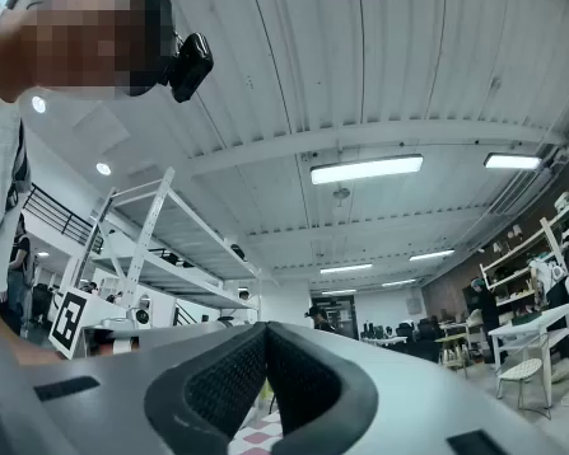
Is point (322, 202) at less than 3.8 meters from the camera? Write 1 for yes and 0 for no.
1
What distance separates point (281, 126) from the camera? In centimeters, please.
181.8 centimeters.
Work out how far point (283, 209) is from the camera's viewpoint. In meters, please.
It's 3.064 meters away.
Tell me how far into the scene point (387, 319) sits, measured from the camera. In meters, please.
Around 5.586 meters.
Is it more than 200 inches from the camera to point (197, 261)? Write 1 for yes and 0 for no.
0
